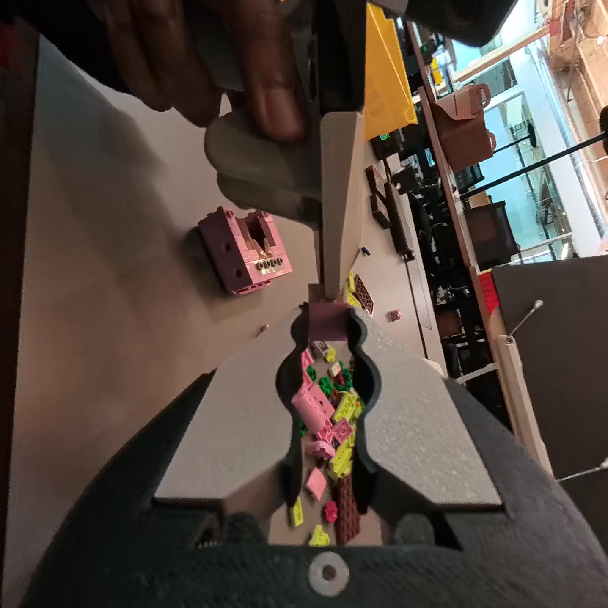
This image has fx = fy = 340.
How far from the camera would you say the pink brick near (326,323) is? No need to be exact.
Around 5 inches.

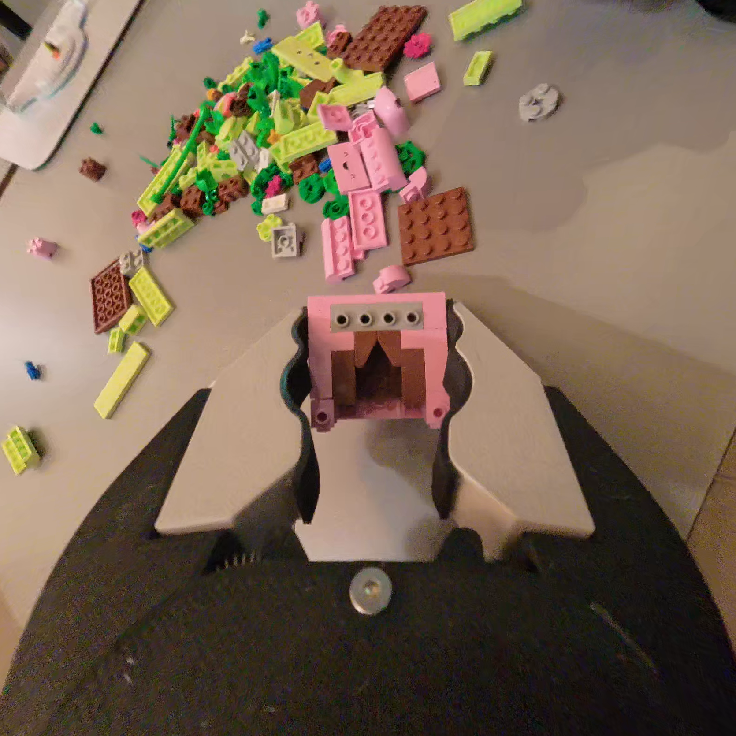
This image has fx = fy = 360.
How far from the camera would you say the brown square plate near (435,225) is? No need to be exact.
Around 6 inches.

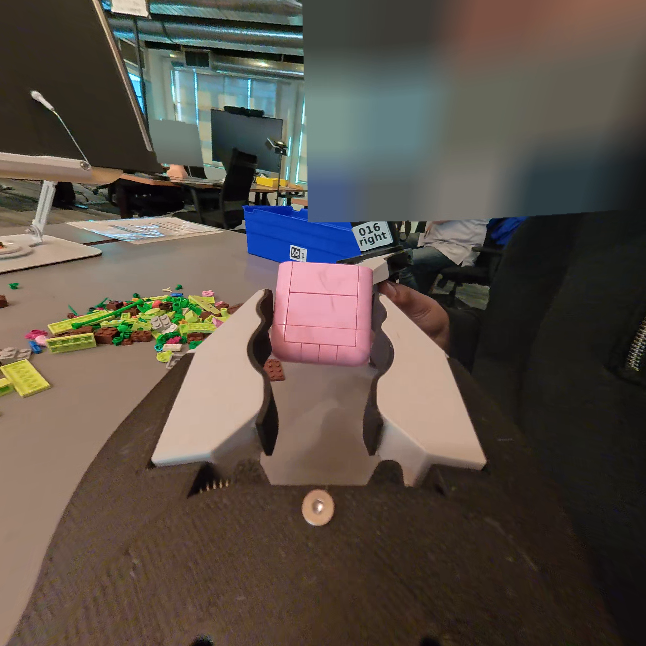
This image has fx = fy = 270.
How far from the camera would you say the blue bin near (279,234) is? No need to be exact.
Around 23 inches.

